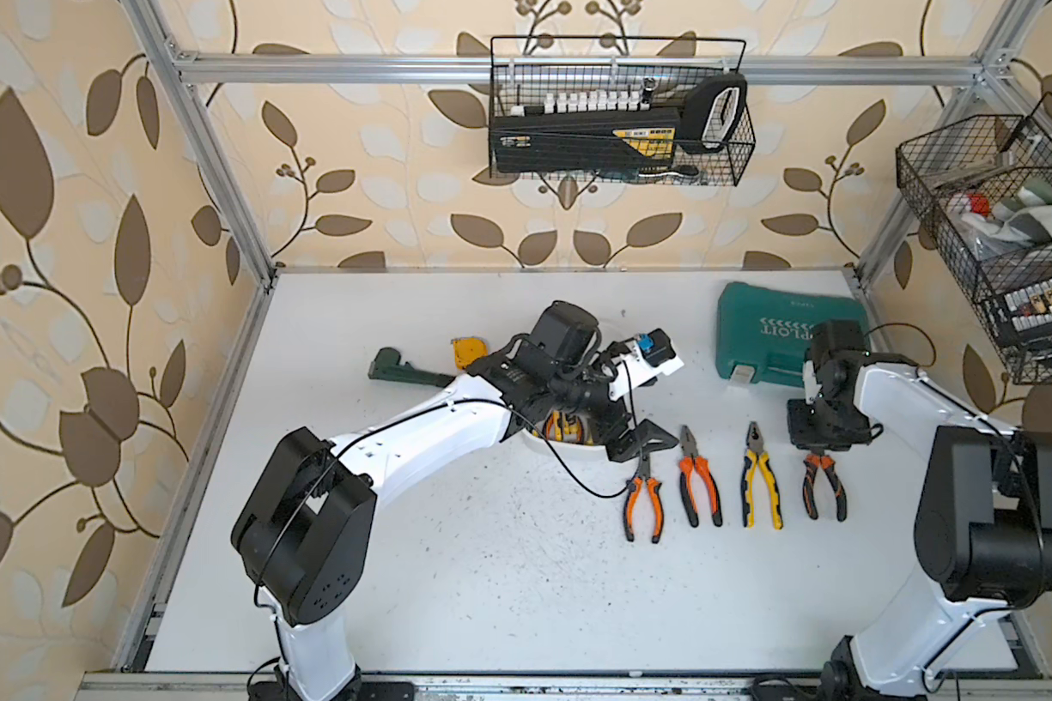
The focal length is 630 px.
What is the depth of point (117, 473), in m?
0.847
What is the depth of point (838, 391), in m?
0.733
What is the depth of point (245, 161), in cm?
108.7
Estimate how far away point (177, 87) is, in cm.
94.5
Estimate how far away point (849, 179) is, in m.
1.106
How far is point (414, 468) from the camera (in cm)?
52.3
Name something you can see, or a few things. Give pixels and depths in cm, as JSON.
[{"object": "orange long nose pliers", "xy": [635, 483], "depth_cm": 93.5}, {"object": "orange combination pliers", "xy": [690, 460], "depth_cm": 96.1}, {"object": "black yellow tool in basket", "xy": [661, 126], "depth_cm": 82.8}, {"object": "green pipe wrench", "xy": [386, 364], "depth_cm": 107.0}]
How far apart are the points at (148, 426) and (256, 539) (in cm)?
53.9
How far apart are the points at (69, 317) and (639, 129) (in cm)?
74.7
